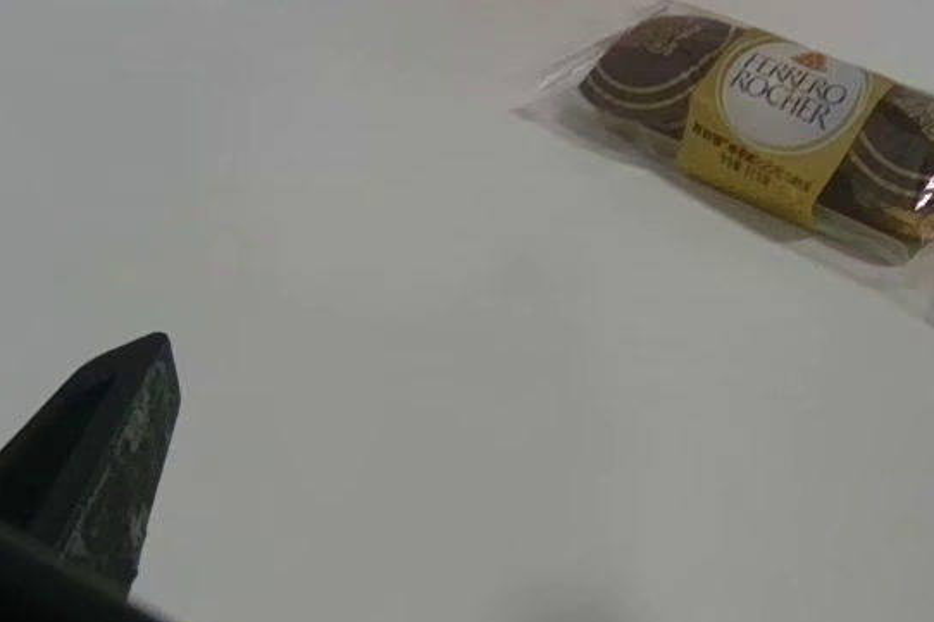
Q1. Estimate how far from the lens the gold label is. Tell me briefly.
A1. About 270 millimetres.

Q2. Give me the width of the gold label, please. Tell me briefly.
A2. Close to 40 millimetres.

